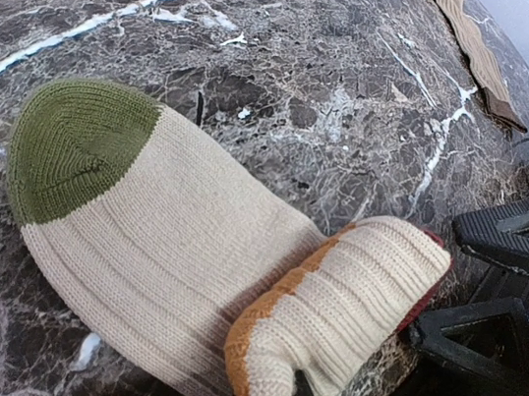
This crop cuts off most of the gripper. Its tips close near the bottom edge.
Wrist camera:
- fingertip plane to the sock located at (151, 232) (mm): 27
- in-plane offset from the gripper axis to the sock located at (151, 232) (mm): left by 38; up by 38
